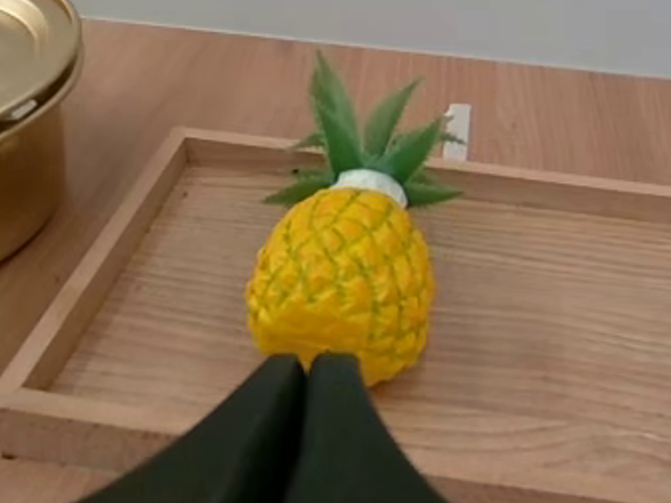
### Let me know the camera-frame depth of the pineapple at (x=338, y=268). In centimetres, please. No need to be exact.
Looks like 23 cm.

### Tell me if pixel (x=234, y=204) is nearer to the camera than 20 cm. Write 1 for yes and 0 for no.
0

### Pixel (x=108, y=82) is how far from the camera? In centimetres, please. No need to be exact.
Looks like 44 cm.

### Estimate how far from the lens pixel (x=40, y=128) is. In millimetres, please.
Approximately 299 mm.

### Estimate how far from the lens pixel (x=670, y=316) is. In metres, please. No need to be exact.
Estimated at 0.29 m.

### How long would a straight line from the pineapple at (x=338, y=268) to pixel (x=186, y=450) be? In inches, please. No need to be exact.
It comes to 6 in.

